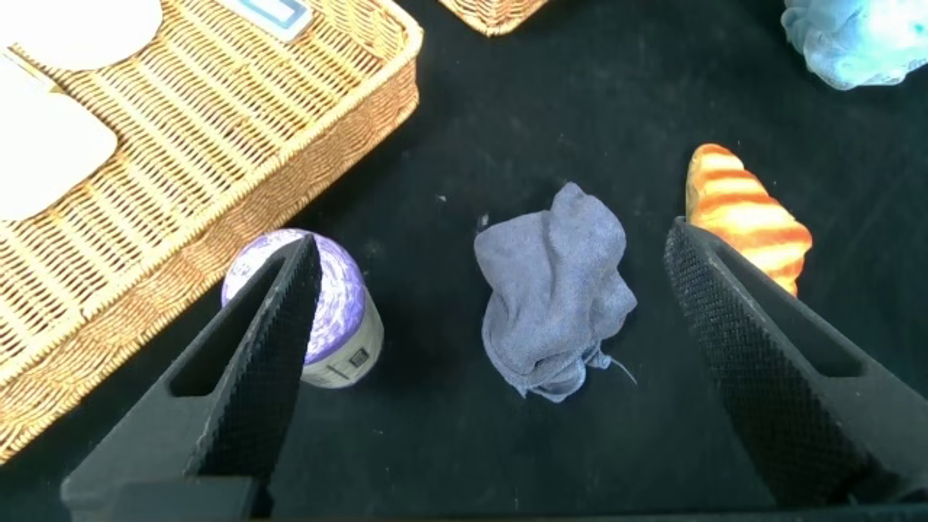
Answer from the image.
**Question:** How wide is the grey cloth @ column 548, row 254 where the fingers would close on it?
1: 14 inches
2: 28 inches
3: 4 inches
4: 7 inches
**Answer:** 3

